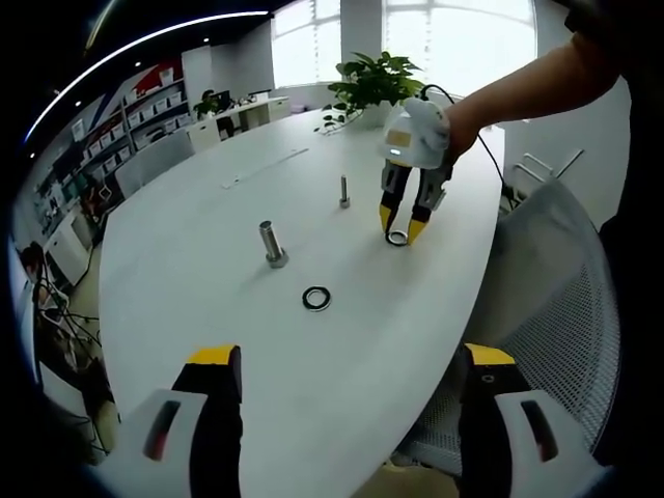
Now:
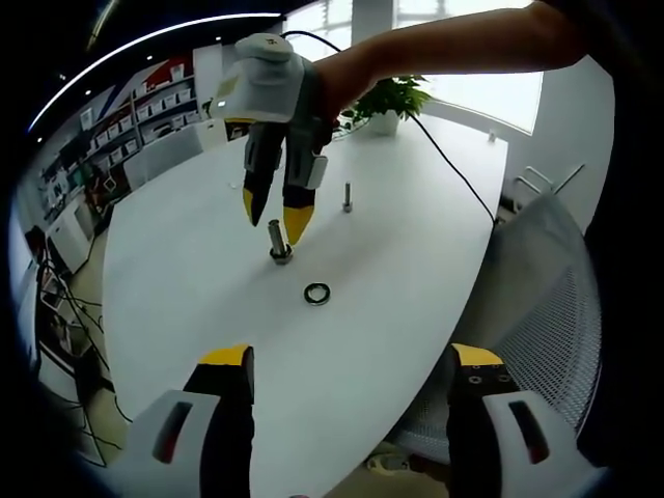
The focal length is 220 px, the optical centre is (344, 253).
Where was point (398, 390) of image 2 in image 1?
[405, 398]
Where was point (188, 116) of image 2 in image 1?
[180, 119]
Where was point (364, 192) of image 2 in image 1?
[361, 186]
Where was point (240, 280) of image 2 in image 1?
[235, 287]
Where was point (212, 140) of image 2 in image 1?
[204, 141]
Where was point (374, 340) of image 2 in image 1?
[378, 346]
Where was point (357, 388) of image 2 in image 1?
[362, 397]
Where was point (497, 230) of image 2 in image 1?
[500, 222]
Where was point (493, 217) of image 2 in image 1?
[497, 209]
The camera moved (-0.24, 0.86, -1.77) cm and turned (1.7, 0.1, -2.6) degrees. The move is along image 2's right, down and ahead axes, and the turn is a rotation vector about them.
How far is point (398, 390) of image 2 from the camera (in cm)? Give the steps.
Same point in image 1: (405, 398)
Lens distortion: too large to triangulate
Depth ≈ 18.9 cm
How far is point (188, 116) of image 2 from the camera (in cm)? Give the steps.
Same point in image 1: (180, 119)
Lens distortion: too large to triangulate
Depth ≈ 292.6 cm
